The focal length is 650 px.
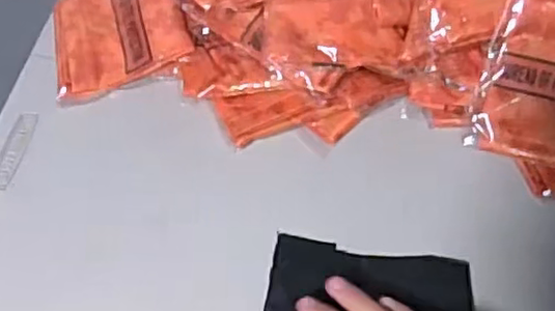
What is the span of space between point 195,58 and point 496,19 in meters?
0.244

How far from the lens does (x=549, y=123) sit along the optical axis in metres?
0.498

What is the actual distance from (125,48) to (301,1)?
16.4cm

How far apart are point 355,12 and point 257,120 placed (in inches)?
4.54

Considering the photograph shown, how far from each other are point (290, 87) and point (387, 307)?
0.642 feet

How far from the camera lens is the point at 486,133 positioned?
0.497 meters

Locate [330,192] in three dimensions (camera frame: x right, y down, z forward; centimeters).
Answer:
(4.4, 3.1, 55.0)

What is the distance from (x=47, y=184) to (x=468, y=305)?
32.8 cm

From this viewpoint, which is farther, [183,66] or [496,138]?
[183,66]

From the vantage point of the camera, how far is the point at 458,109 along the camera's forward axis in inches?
20.98

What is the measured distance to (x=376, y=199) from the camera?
54.4cm

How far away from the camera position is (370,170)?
1.797ft

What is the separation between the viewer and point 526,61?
49.4cm

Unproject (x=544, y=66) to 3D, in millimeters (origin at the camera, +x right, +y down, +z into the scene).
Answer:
(204, -68, 497)

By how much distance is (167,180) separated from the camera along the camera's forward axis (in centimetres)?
54.6

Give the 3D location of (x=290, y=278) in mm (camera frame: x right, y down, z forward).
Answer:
(9, 84, 453)

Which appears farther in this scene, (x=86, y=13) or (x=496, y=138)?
(x=86, y=13)

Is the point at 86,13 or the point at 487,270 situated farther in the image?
the point at 86,13

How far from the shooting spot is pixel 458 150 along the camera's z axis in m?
0.531

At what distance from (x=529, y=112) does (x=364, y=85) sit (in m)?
0.128

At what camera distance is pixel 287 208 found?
55.1 centimetres
